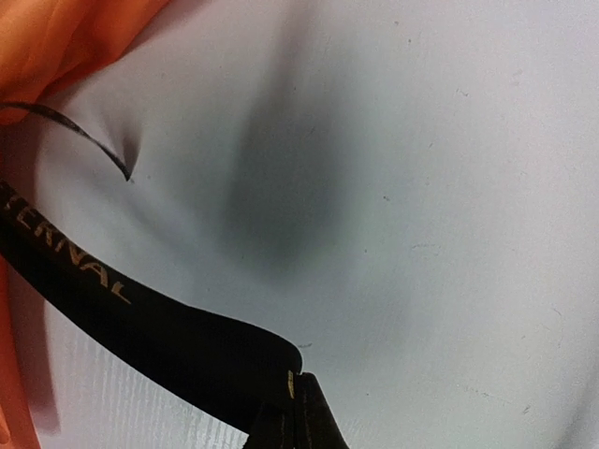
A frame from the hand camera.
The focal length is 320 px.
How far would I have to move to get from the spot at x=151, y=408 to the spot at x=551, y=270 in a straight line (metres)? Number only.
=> 0.227
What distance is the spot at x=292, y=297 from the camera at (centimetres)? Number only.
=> 13.4
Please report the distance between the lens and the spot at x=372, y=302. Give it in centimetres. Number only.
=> 13.6
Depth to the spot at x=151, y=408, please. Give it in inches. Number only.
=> 4.9
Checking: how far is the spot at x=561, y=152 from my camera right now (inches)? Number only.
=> 6.0
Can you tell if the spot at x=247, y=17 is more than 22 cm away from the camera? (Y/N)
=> N
